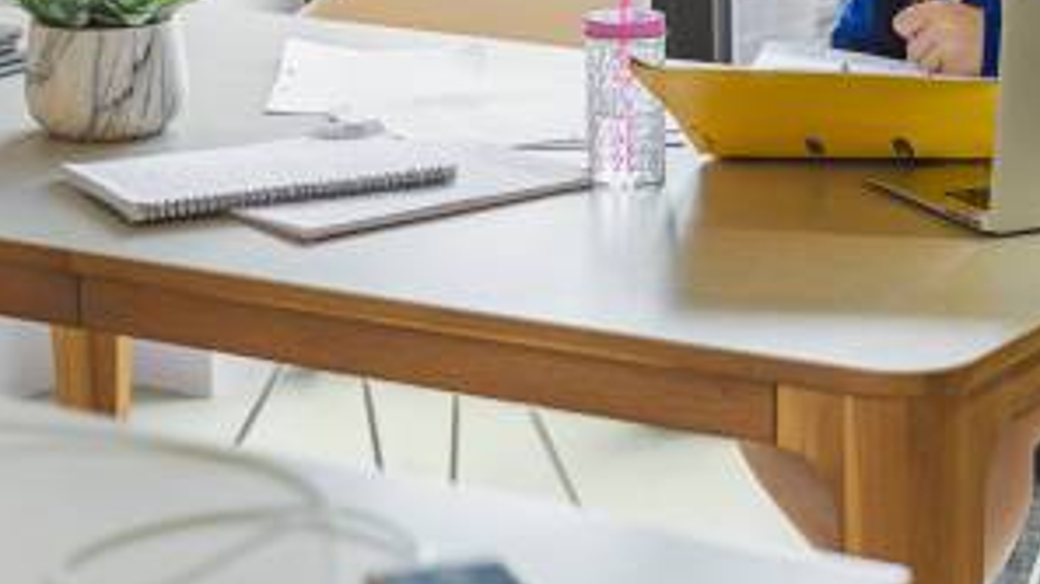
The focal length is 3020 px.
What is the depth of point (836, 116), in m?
2.553
